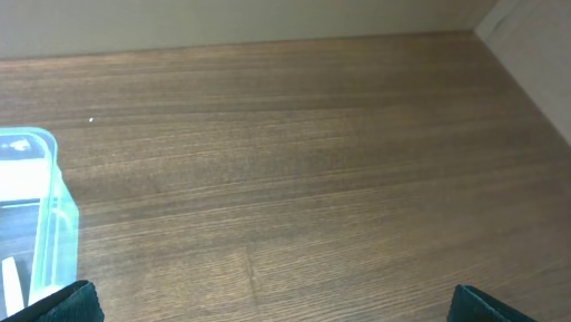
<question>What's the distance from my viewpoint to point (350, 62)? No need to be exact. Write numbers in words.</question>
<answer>fifty-three centimetres</answer>
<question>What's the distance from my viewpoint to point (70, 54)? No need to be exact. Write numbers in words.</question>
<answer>forty-four centimetres</answer>
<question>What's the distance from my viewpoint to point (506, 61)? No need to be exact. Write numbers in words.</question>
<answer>fifty-nine centimetres</answer>
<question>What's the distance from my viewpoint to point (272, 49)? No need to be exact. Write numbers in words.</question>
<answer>fifty-one centimetres</answer>
